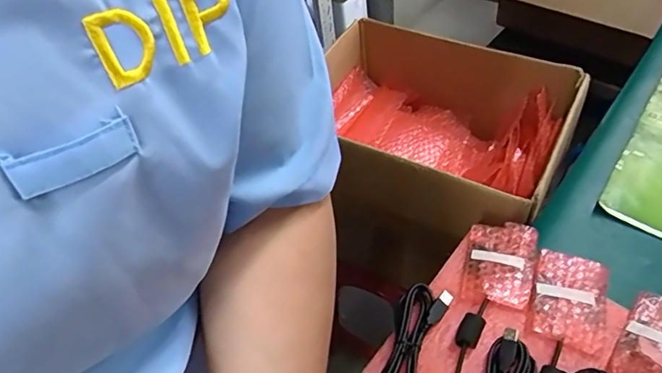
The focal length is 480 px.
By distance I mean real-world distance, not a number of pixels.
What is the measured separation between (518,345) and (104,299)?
0.40 m

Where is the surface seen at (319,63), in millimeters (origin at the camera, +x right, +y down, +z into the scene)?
(-7, -73, 288)

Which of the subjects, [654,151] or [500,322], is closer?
[500,322]

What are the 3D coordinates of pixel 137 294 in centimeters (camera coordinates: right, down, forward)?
(-7.8, 4.3, 19.4)

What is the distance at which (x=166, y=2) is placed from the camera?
0.15 m

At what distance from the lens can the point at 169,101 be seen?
160 mm

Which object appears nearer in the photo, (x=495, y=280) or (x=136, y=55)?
(x=136, y=55)

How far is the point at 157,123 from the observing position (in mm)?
159

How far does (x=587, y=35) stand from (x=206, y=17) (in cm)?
129.4

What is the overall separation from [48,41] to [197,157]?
0.06 m

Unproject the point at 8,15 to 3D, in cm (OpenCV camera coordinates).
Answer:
(-8.4, -4.5, 12.7)

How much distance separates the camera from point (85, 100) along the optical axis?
143 mm

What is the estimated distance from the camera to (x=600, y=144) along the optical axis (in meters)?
0.67

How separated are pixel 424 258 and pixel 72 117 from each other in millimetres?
662

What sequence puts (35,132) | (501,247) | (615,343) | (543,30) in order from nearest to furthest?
(35,132) → (615,343) → (501,247) → (543,30)

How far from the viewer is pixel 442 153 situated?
804 mm

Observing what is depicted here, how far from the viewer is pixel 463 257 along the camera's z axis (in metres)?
0.55

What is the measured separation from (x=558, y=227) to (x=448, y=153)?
246 millimetres

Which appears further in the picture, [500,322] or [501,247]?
[501,247]

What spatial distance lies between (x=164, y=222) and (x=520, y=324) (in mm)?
423

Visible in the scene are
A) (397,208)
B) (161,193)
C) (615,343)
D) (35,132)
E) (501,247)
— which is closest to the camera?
(35,132)

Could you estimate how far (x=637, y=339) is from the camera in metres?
0.45

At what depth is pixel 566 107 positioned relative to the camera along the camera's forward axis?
772 millimetres
